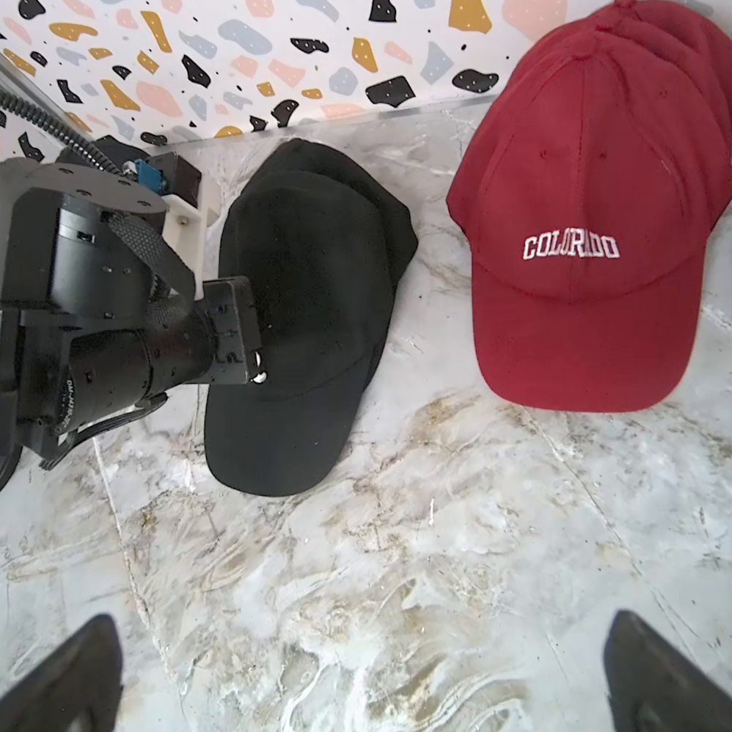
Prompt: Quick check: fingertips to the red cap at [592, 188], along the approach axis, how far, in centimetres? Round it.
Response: 29 centimetres.

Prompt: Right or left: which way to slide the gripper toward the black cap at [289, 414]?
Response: Left.

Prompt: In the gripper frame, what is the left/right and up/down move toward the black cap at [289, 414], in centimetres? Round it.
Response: 7 centimetres to the left and 15 centimetres down.

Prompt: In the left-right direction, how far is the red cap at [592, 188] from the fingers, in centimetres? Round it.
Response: 15 centimetres to the right.

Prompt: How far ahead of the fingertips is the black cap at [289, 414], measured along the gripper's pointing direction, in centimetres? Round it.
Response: 32 centimetres.

